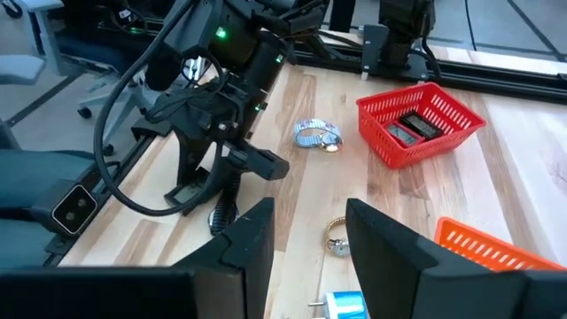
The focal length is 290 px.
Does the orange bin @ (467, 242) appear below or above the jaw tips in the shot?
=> Below
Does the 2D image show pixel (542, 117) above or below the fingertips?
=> Above
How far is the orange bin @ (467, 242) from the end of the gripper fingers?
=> Roughly 10.4 inches
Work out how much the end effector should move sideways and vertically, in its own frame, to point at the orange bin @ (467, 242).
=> Right by 7.0 inches, down by 5.0 inches
